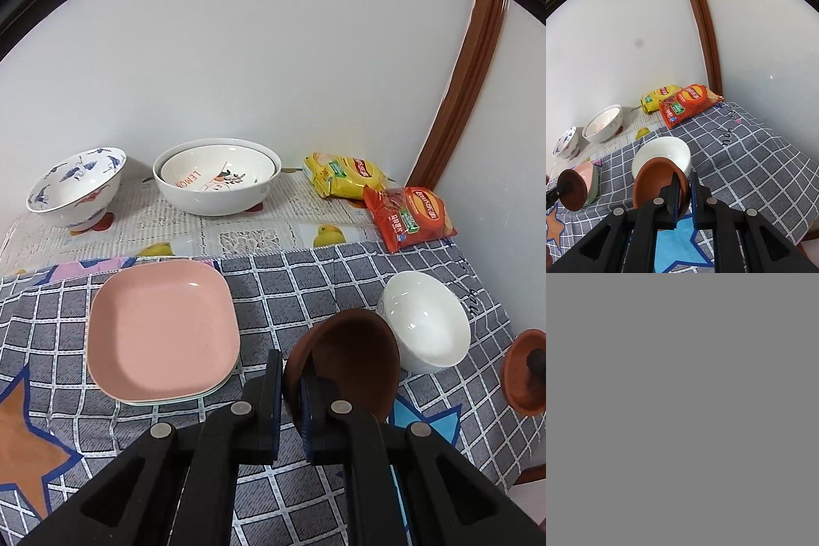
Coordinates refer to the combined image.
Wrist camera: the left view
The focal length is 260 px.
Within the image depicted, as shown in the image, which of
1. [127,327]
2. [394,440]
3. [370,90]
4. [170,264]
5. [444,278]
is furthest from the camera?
[370,90]

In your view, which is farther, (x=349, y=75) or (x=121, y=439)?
(x=349, y=75)

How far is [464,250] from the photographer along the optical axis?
0.520 m

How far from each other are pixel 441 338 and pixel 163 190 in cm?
40.0

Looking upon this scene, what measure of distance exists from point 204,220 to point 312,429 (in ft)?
1.131

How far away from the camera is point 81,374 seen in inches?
7.80

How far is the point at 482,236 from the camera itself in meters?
0.462

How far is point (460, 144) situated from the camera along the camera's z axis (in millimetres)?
462

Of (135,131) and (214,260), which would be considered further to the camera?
(135,131)

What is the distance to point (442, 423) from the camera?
20.6 centimetres

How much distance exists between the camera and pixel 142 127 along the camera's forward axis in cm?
36.2

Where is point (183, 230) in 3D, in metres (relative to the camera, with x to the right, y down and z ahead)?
(-0.127, -0.061, 0.345)

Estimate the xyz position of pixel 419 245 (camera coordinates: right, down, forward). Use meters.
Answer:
(0.259, -0.052, 0.404)

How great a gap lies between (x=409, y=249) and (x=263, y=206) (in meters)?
0.256

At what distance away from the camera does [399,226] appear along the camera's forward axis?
0.359 m

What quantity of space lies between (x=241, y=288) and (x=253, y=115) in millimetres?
332

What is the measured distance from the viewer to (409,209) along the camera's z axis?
378 mm
